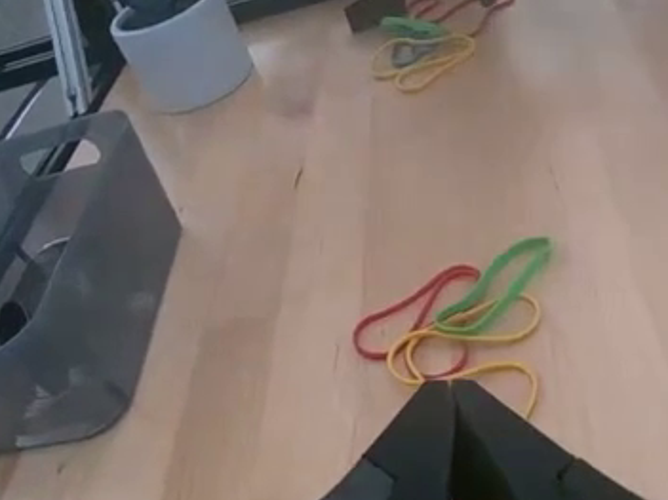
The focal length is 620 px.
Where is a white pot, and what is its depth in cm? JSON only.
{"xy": [185, 54], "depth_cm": 49.6}
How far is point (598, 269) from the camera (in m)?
0.302
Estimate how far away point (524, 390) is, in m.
0.269
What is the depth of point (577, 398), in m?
0.260
